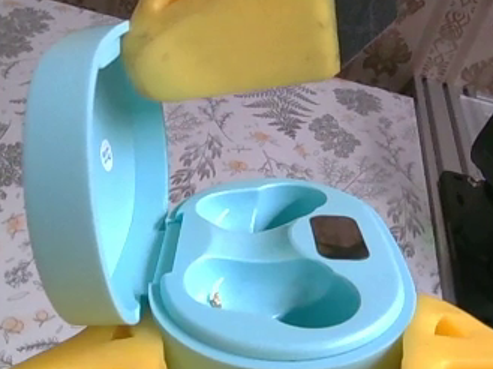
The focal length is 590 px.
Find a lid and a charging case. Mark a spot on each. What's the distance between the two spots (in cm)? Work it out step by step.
Lid: pixel (81, 230), depth ≈ 6.3 cm
Charging case: pixel (274, 285), depth ≈ 9.1 cm
Difference across the image ≈ 2.5 cm
Depth difference = 9.1 - 6.3 = 2.8 cm
Straight-line distance = sqrt(difference across the image^2 + depth difference^2) = sqrt(2.5^2 + 2.8^2) = 3.8 cm
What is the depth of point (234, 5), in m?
0.09
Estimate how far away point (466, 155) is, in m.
0.67
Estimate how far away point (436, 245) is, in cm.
53.6
